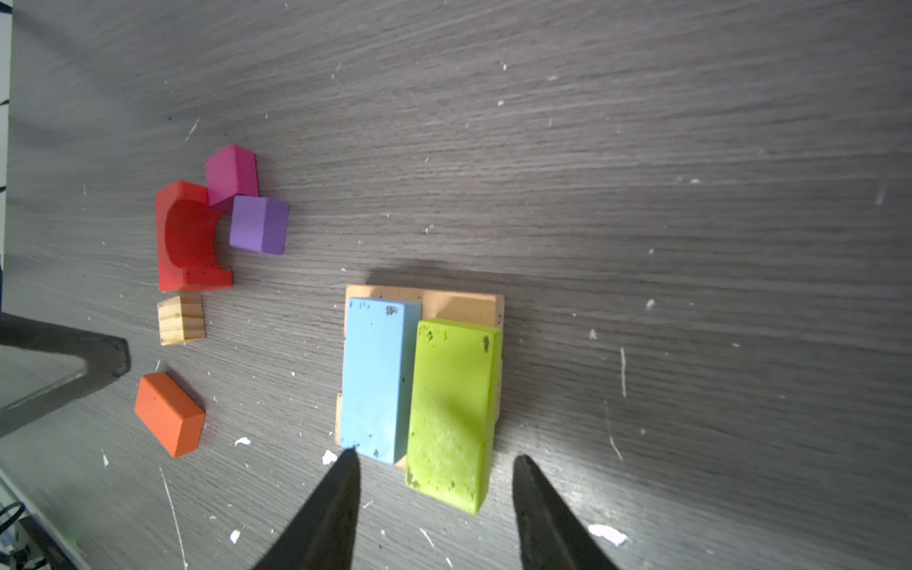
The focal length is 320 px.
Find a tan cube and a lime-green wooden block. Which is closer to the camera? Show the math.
Tan cube: pixel (182, 323), depth ~ 21.6 cm
Lime-green wooden block: pixel (457, 351), depth ~ 11.6 cm
Depths: 11.6 < 21.6
Closer: lime-green wooden block
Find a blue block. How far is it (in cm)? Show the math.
Location: (381, 325)
Endpoints: (369, 456), (385, 299)
Size in pixels = sqrt((385 - 369)**2 + (456 - 299)**2) = 158 px
Physical size ~ 6.1 cm
Distance = focal length * physical size / size in pixels = 320 * 6.1 / 158 = 12.4 cm
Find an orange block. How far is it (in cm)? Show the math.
Location: (172, 416)
Endpoints: (141, 378), (198, 445)
Size in pixels = sqrt((198 - 141)**2 + (445 - 378)**2) = 88 px
Physical size ~ 6.5 cm
Distance = focal length * physical size / size in pixels = 320 * 6.5 / 88 = 23.6 cm
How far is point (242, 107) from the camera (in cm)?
21.3
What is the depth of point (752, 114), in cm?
10.3
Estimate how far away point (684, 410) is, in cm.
10.9
